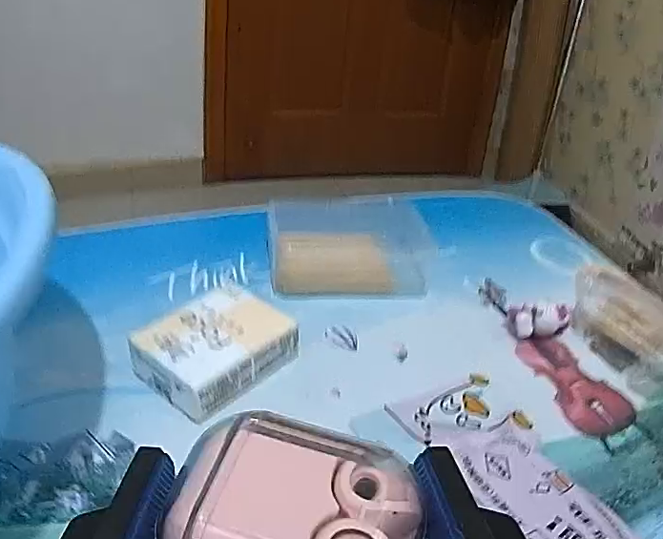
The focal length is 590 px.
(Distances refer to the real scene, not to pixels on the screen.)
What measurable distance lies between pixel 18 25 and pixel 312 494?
5.040 feet

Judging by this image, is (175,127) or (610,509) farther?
(175,127)

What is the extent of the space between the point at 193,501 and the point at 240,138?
158.5 centimetres

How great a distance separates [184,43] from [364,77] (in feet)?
1.681

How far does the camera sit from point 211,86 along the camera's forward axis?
1496mm

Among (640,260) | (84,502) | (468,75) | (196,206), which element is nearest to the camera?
(84,502)

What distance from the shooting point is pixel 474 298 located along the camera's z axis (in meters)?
0.338

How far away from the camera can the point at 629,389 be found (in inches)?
10.98

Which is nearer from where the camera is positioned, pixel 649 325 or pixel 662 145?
pixel 649 325

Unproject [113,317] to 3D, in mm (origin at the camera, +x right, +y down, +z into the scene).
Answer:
(-112, 24, 287)

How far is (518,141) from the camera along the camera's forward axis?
1.709 m

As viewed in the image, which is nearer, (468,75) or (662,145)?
(662,145)

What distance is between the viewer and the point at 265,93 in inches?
61.17

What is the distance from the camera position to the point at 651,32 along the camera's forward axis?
1.218 m

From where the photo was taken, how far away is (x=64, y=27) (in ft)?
4.234

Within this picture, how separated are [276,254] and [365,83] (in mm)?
1405

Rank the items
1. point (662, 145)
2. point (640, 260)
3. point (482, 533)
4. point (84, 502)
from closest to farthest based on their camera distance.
point (482, 533) → point (84, 502) → point (662, 145) → point (640, 260)

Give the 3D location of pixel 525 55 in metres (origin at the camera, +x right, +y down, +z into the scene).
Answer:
(0.578, -0.638, 1.602)

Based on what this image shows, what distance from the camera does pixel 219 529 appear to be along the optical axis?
0.090m

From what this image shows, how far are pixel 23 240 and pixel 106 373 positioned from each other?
106 millimetres

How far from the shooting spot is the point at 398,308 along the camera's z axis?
12.56 inches

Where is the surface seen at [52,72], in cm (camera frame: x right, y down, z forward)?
(-71.2, -52.3, 134.6)

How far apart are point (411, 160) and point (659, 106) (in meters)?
0.798
